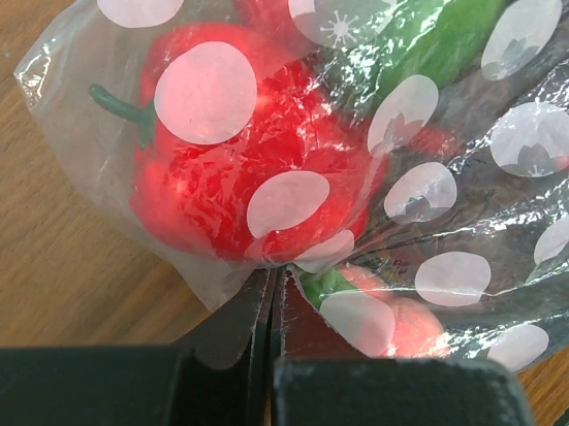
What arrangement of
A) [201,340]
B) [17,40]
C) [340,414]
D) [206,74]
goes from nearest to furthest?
[340,414] < [201,340] < [206,74] < [17,40]

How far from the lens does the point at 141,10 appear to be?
113mm

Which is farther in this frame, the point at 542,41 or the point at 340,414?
the point at 542,41

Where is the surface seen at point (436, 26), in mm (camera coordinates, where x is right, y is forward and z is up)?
(47, 120, 58)

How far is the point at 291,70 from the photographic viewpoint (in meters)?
0.111

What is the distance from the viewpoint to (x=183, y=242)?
12.3 cm

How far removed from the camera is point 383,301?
136mm

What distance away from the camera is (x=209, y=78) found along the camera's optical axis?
4.17 inches

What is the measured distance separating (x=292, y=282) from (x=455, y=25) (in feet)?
0.309

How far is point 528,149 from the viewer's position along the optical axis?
13.9 cm

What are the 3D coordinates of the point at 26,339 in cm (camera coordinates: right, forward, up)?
(-10.8, 17.2, -5.3)

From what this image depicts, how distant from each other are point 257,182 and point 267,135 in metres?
0.013

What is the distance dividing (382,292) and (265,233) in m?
0.049

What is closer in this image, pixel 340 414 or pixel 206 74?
pixel 340 414

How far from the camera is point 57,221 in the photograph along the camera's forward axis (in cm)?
16.7

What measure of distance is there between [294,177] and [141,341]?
0.379ft

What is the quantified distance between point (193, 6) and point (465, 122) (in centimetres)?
9.6

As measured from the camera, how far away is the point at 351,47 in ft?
0.376

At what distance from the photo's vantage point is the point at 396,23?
11.7 cm

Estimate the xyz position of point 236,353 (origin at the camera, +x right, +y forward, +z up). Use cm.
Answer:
(-0.8, 7.1, -2.4)

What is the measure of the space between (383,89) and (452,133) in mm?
34

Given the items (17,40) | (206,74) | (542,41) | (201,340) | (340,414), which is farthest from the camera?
(17,40)

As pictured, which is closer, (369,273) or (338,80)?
(338,80)
